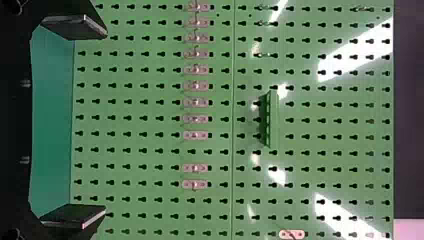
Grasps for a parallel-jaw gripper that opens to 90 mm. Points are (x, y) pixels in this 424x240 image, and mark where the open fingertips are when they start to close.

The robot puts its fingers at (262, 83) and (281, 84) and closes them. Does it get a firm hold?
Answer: No

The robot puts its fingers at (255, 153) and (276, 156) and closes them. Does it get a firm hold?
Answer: No

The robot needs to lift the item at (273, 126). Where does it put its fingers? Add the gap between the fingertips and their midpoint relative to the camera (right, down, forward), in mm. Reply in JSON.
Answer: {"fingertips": [[260, 121], [281, 124]], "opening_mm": 61, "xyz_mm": [164, 3, 612]}

